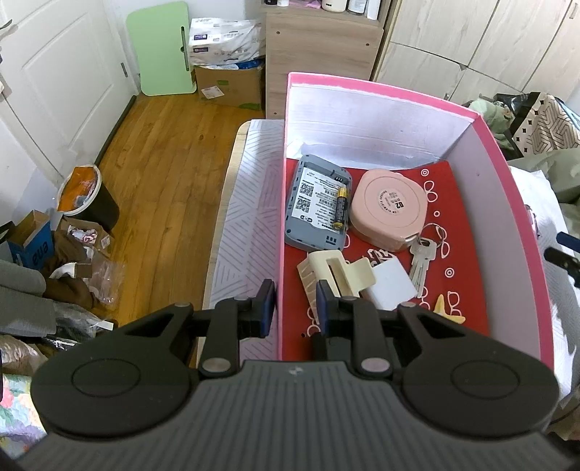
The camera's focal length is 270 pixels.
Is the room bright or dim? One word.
Bright
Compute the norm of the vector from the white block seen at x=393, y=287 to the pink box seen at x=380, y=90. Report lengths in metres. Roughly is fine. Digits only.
0.17
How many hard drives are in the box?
Just one.
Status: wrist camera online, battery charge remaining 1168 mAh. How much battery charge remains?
The remaining battery charge is 1168 mAh.
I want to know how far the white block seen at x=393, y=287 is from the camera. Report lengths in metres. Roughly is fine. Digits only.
0.21
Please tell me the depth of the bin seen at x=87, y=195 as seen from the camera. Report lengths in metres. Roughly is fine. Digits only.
0.75
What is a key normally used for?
It is used to lock and unlock things such as doors.
